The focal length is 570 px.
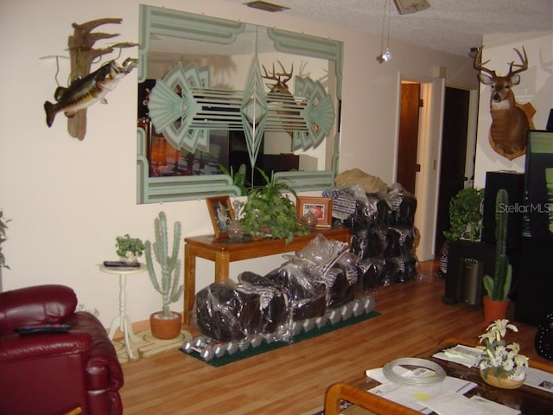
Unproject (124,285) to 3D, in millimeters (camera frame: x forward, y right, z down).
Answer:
(3693, -988, 510)

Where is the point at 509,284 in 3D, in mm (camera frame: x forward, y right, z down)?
(4527, 1860, 618)

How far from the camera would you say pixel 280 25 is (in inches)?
188

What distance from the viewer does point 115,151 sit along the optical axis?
385cm

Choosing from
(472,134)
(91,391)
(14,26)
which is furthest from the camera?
(472,134)

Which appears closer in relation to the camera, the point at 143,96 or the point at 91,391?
the point at 91,391

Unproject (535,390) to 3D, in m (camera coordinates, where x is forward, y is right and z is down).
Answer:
(2.56, 1.17, 0.83)

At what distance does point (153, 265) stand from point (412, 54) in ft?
12.2

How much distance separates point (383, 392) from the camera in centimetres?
245

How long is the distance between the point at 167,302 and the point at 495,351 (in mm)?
2237

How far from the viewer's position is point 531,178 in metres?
4.39

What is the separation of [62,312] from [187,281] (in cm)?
136

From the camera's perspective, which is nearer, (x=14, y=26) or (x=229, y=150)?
(x=14, y=26)

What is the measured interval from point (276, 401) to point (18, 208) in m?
1.92

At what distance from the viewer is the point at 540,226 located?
14.4ft

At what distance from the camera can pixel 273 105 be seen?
4.79 m

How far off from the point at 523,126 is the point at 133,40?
3567 mm

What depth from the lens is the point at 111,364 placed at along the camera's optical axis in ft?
8.70

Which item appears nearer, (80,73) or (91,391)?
(91,391)

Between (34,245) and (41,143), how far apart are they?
637 millimetres

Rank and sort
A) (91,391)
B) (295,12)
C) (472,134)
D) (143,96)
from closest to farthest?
(91,391) → (143,96) → (295,12) → (472,134)

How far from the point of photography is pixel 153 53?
3949 millimetres

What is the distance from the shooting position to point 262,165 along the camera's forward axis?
4762 mm
